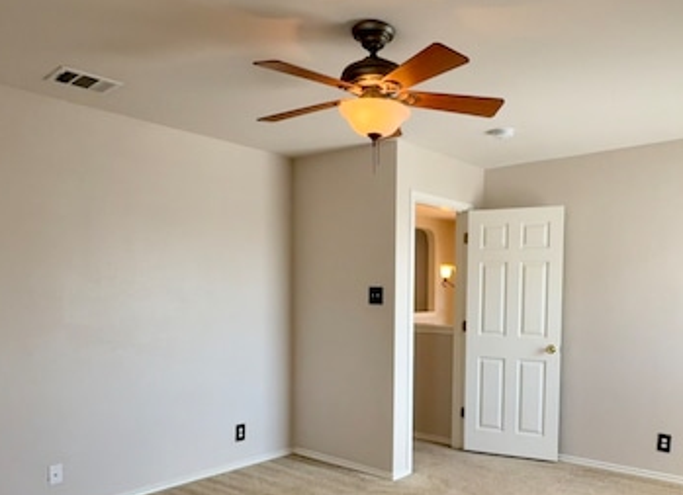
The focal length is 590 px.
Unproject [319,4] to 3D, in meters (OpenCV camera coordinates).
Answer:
(-0.07, -0.90, 2.36)

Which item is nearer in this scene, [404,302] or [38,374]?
[38,374]

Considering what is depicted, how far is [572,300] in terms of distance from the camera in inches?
177

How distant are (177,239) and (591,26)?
9.52ft

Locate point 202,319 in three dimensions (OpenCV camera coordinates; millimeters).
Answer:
(-987, 537, 4317)

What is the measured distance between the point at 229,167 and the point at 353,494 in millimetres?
2499

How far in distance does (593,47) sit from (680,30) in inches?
13.4

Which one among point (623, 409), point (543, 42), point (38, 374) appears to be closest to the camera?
point (543, 42)

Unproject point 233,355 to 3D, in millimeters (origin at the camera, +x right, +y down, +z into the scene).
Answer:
(-803, 829, 4497)

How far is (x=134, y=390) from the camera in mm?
3913

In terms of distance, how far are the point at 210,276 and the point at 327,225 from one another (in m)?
0.98

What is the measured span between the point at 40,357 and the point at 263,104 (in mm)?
1943

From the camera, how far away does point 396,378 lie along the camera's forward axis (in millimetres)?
4182

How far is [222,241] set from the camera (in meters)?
4.47

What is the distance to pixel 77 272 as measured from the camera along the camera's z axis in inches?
146

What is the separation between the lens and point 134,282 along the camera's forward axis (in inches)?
156

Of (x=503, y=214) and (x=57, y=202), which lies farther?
(x=503, y=214)

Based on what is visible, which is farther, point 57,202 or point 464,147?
point 464,147

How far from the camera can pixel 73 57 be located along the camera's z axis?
118 inches

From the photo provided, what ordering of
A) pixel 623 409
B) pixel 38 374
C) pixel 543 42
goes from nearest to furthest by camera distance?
pixel 543 42, pixel 38 374, pixel 623 409

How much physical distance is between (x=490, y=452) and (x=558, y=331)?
116 cm

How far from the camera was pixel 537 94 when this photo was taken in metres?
3.25

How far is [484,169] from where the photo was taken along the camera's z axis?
16.8 ft
